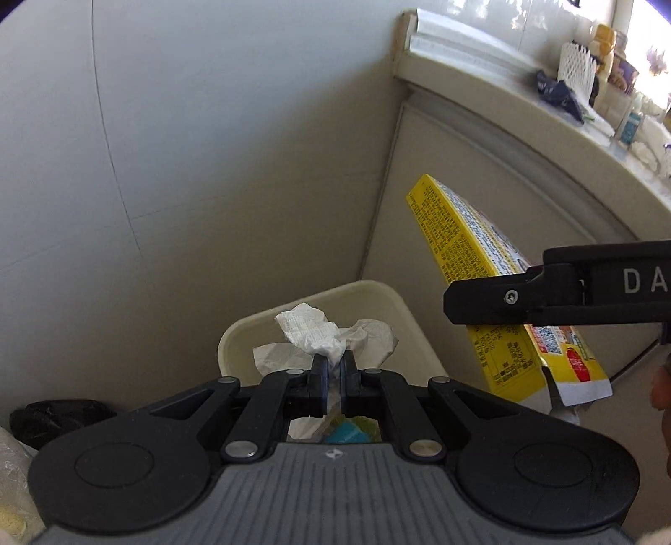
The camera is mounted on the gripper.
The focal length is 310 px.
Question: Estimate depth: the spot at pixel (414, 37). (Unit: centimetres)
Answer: About 24.0 centimetres

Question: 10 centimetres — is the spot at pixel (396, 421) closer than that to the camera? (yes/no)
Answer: Yes

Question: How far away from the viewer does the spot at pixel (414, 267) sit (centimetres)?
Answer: About 37.8 centimetres

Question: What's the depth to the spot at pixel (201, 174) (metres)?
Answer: About 0.249 metres

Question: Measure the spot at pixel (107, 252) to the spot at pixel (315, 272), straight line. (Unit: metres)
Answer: About 0.280 metres

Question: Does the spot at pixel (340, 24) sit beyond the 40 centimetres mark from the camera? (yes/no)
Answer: No

